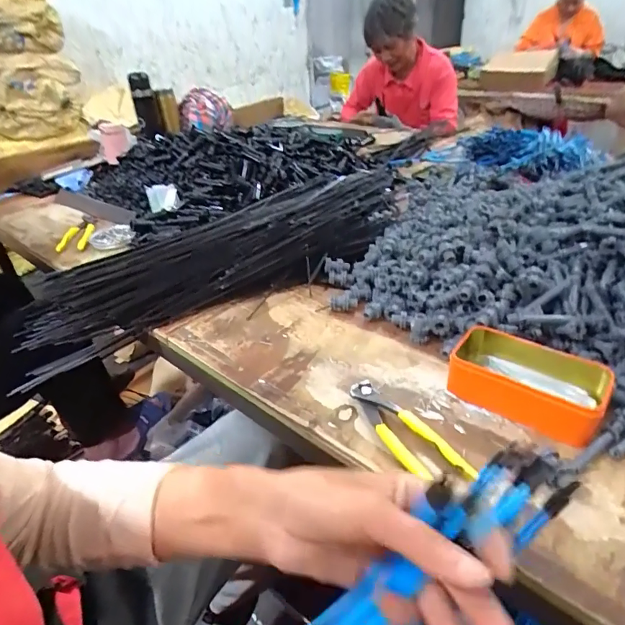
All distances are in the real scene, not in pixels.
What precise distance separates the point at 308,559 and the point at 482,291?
38.4 centimetres

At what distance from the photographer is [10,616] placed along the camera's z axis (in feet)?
0.744

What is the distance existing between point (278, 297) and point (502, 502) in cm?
48.2

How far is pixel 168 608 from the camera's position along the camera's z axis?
45.2 cm

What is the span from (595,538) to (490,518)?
0.179m

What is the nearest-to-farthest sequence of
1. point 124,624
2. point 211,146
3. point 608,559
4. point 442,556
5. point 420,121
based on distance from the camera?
point 442,556 → point 608,559 → point 124,624 → point 211,146 → point 420,121

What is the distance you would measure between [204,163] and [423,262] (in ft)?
2.188

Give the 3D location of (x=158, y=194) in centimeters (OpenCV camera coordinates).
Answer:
(-34.0, -25.9, 96.6)

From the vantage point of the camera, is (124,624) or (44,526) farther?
(124,624)

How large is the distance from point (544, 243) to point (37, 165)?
123.7 centimetres

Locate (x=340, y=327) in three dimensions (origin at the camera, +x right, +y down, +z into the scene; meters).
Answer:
(0.039, 0.020, 0.599)

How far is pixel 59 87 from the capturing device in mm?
1892

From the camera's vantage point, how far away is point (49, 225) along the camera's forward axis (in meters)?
0.963

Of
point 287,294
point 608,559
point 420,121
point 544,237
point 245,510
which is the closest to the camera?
point 245,510

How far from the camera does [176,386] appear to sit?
5.002 ft

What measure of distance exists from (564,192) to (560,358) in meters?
0.324

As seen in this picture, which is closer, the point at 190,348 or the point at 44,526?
the point at 44,526

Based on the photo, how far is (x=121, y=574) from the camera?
1.352ft

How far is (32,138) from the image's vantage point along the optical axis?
180.7cm

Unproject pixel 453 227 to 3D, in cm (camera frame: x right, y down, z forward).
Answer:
(20.1, -12.2, 62.6)

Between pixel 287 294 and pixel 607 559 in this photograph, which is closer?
pixel 607 559

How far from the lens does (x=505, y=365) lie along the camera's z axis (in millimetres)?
507

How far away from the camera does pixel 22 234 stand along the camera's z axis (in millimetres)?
928
